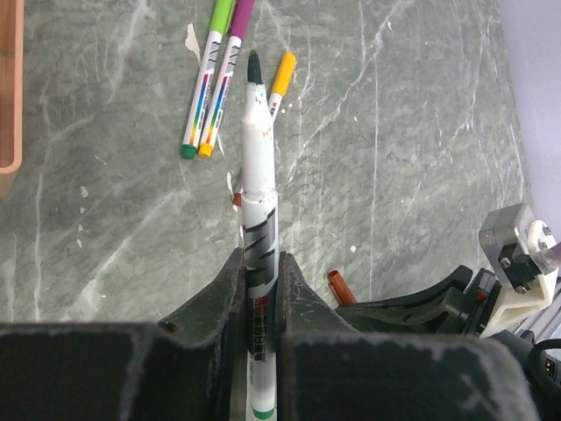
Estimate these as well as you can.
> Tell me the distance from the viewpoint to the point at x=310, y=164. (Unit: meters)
About 0.342m
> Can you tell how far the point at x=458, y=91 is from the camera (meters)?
About 0.525m
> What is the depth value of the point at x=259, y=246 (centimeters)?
About 10.4cm
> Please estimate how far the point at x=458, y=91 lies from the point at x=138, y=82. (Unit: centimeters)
About 44.5cm
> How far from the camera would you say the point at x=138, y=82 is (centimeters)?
About 25.4cm
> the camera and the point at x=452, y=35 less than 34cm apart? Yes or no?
No
